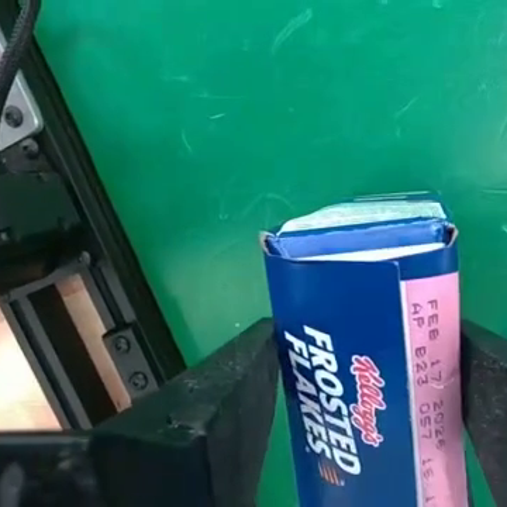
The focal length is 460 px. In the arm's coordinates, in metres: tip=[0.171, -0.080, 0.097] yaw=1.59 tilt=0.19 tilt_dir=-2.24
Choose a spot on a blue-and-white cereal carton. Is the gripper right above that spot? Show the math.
Blue-and-white cereal carton: pixel (361, 351)
Where the gripper would land: (365, 337)
Error right in the picture ≈ 0.000 m
Error up in the picture ≈ 0.005 m (as if seen from straight overhead; perspective puts the point's pixel below the landing spot)
Picture right, in the arm's axes = (cos(yaw), sin(yaw)) = (cos(1.59), sin(1.59)) = (-0.019, 1.000)
Picture up, in the arm's axes = (-sin(yaw), cos(yaw)) = (-1.000, -0.019)
Move = error right × picture right + error up × picture up = 0.000 × (-0.019, 1.000) + 0.005 × (-1.000, -0.019) = (-0.005, 0.000) m
Target = tip + move = (0.171, -0.080) + (-0.005, 0.000) = (0.166, -0.080) m
Distance to move = √((-0.005)² + 0.000²) = 0.005 m
Lined up (within 0.02 m)? 0.005 < 0.02, so yes
